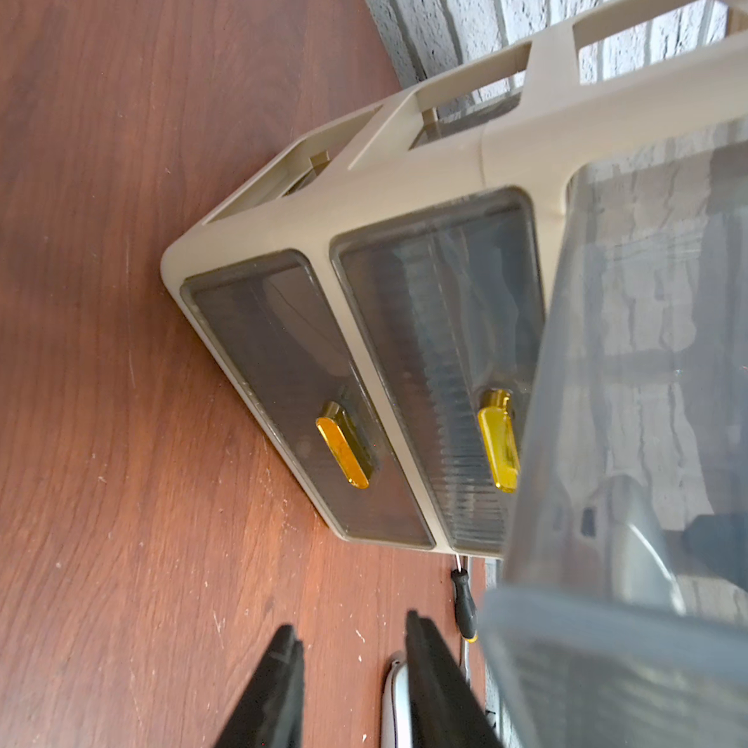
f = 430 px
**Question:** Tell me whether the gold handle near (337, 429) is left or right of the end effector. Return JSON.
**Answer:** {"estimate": "left"}

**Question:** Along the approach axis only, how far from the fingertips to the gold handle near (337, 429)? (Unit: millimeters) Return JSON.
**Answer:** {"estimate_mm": 105}

